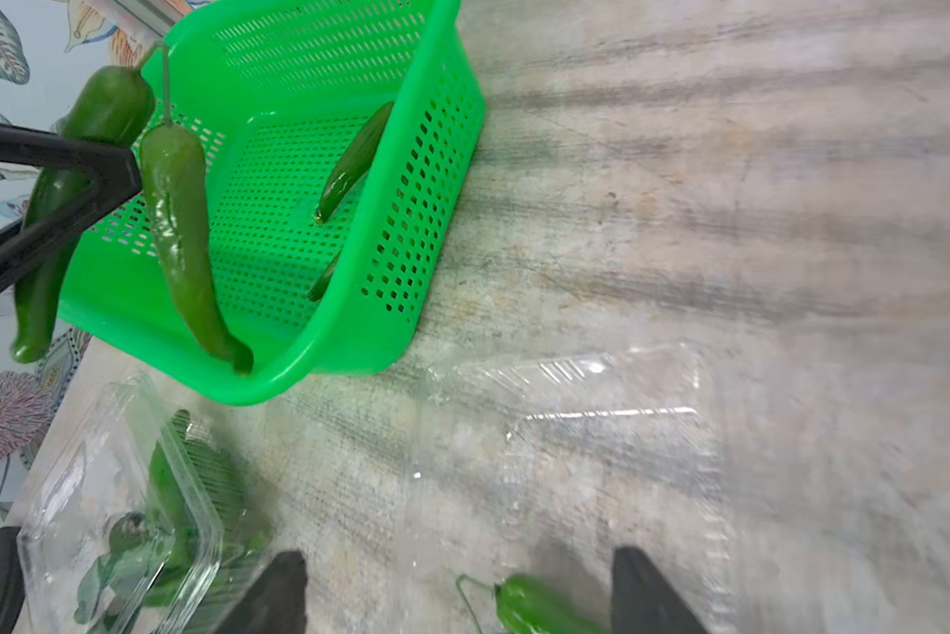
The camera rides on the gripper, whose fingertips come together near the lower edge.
Question: my fingertips and the small green pepper seen at (334, 195), less than 20 cm apart?
Options: No | Yes
Answer: No

Question: Which direction, left or right, aligns the end effector with the green basket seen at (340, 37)?
Options: left | right
Answer: left

Question: Should the arm shift up or down, in the image from its camera, to be aimed at the green basket?
Options: up | down
Answer: up

Question: How far away does the green basket sit from the point where this was shot?
Options: 20.6 cm | 39.1 cm
Answer: 39.1 cm

